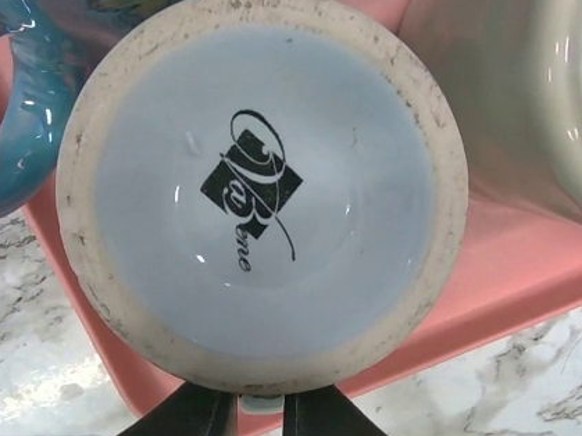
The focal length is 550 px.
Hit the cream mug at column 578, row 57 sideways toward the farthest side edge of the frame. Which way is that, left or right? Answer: left
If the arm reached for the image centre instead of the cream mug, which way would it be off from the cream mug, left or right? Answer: left
